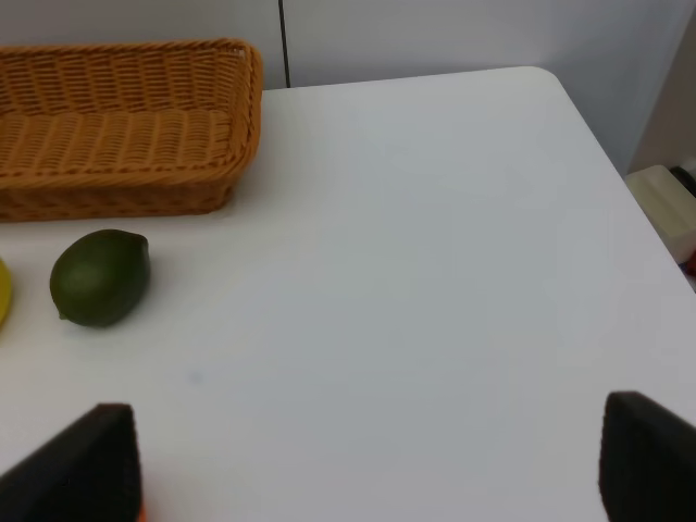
Find the difference in distance from the camera, the spot at pixel (134,140) versus the spot at pixel (225,244). Use metres. Format: JSON Answer: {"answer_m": 0.090}
The spot at pixel (98,32) nearer to the lens than the spot at pixel (259,85)? Format: JSON Answer: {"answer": false}
What's the depth to the spot at pixel (643,348) (metres)? Format: JSON Answer: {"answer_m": 0.446}
quick q: the spot at pixel (591,413) farther from cam than the spot at pixel (211,222)? Format: JSON Answer: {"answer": false}
So how far is the spot at pixel (98,32) from the spot at pixel (259,85) (metres)? Format: JSON Answer: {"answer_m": 0.206}
